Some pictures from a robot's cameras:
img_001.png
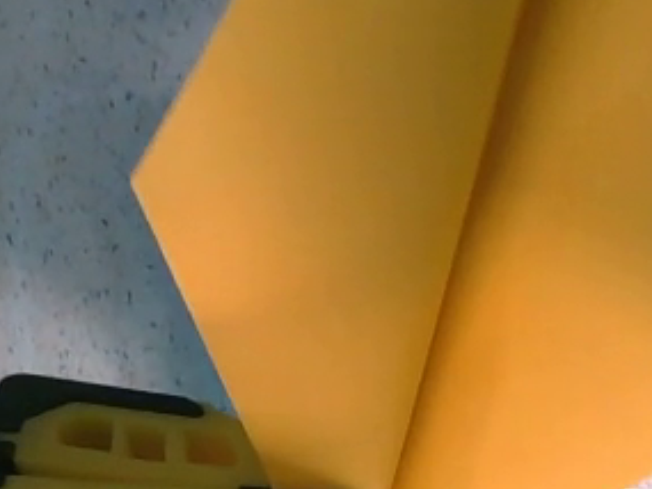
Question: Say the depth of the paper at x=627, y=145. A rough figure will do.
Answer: Roughly 131 millimetres

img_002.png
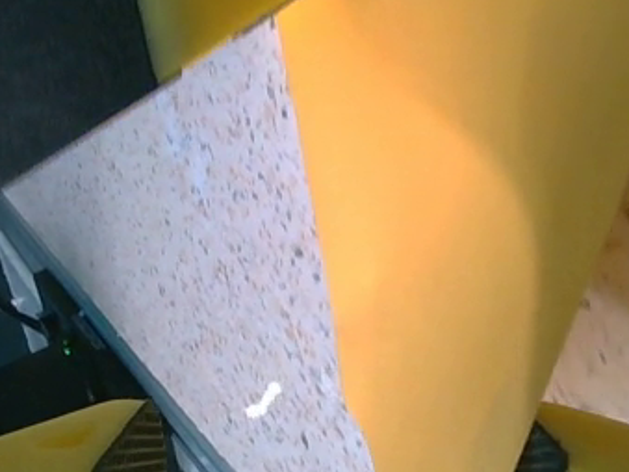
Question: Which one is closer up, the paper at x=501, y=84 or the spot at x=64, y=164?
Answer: The paper at x=501, y=84

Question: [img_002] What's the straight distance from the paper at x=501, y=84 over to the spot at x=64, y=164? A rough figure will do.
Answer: Roughly 302 millimetres

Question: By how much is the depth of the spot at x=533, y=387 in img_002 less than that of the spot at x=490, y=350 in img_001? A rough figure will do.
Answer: 33 millimetres

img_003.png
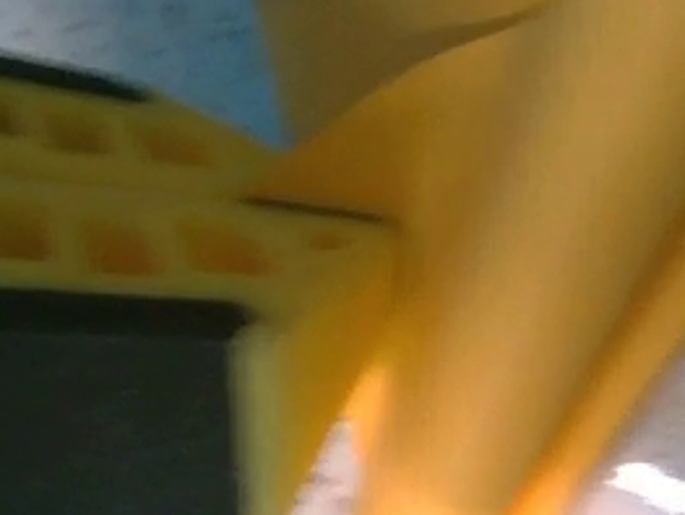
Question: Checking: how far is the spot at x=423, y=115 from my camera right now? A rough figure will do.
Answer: Roughly 127 millimetres

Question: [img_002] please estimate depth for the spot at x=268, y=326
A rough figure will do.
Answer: Roughly 220 millimetres

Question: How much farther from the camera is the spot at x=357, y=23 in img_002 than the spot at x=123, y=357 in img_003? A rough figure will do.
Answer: 32 millimetres

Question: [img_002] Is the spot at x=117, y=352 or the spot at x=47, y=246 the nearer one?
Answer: The spot at x=117, y=352

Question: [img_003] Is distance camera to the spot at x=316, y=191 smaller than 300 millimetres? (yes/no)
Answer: Yes

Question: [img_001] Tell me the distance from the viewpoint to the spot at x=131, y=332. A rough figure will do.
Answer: Roughly 247 millimetres

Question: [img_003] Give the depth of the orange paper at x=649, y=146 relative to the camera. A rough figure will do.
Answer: Roughly 99 millimetres

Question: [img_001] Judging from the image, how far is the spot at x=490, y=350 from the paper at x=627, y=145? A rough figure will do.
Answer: Roughly 42 millimetres

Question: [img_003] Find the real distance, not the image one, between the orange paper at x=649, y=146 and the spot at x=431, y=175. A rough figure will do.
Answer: Roughly 34 millimetres

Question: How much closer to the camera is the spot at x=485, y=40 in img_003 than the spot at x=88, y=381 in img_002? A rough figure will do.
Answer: 309 millimetres

